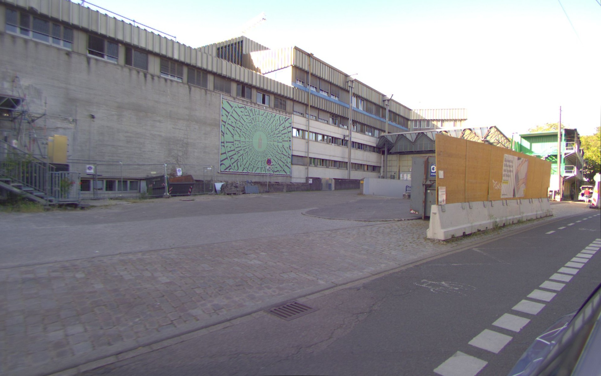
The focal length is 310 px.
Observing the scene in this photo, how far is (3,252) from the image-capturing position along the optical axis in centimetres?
590

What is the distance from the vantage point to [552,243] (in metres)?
8.57

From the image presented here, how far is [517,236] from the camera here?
9.89 metres

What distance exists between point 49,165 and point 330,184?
27.6 m

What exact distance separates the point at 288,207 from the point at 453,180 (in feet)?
28.7

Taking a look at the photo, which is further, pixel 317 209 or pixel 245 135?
pixel 245 135

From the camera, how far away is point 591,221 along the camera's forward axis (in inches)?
549

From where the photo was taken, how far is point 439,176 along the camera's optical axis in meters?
9.04

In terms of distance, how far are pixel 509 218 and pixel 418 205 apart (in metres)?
3.41

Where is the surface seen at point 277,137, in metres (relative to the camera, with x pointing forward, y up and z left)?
(32.68, 4.76, 2.00)

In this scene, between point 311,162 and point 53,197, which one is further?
point 311,162

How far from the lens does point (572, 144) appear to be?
45816 millimetres

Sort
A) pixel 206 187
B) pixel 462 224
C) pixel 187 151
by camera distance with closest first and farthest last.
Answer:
pixel 462 224
pixel 206 187
pixel 187 151

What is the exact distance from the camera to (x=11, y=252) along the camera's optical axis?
19.5ft

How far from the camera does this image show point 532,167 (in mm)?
14787

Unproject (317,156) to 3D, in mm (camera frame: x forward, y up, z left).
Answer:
(38251, 3268, -2574)

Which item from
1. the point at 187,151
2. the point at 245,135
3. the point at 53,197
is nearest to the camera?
the point at 53,197

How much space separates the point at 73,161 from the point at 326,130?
29.0m

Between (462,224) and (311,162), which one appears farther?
(311,162)

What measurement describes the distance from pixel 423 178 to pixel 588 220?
8.36m

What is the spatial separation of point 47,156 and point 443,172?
1638 centimetres

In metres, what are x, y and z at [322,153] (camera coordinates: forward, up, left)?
(39.10, 3.79, -3.32)

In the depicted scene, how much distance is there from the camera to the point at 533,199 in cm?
1531
